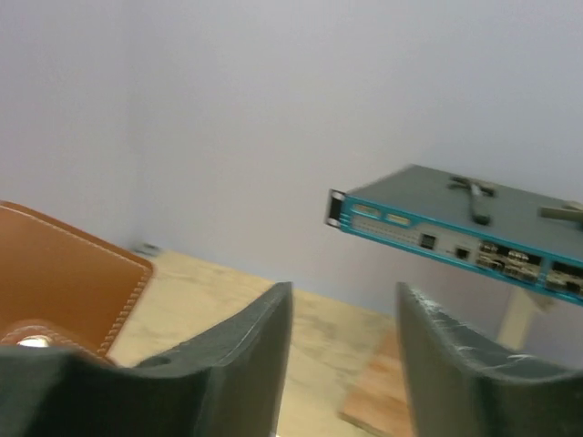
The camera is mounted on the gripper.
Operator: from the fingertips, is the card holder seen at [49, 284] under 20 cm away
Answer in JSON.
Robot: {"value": true}
